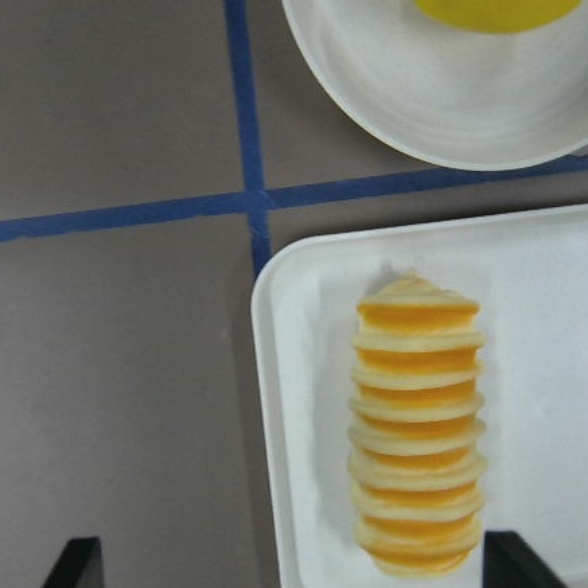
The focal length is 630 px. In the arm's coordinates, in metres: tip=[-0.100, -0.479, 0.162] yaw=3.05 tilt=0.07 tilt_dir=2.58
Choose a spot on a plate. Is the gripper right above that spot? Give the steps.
Plate: at (567, 281)
Spot straight below the gripper: (246, 388)
Gap right in the image: about 0.167 m
Gap up in the image: about 0.051 m
Image right, in the arm's axes = (cos(yaw), sin(yaw)) = (cos(3.05), sin(3.05)) = (-0.996, 0.091)
Image up, in the arm's axes = (-sin(yaw), cos(yaw)) = (-0.091, -0.996)
Move = gap right * image right + gap up * image up = 0.167 * (-0.996, 0.091) + 0.051 * (-0.091, -0.996) = (-0.171, -0.036) m
Goal = tip + move = (-0.100, -0.479) + (-0.171, -0.036) = (-0.271, -0.515) m
Length of the move = sqrt((-0.171)^2 + (-0.036)^2) = 0.175 m
Lined up (within 0.02 m)? 0.175 >= 0.02, so no
